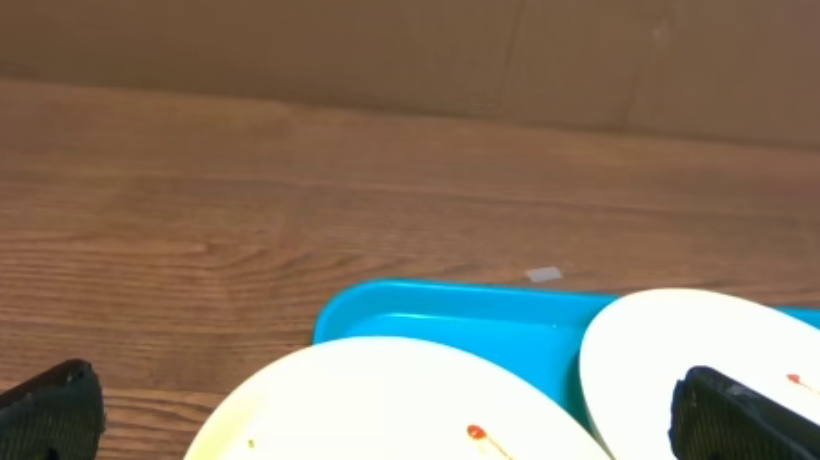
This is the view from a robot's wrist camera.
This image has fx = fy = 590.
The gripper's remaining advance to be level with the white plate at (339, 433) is 119 mm.
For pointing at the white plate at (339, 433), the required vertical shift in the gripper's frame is down.
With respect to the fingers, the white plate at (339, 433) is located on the left.
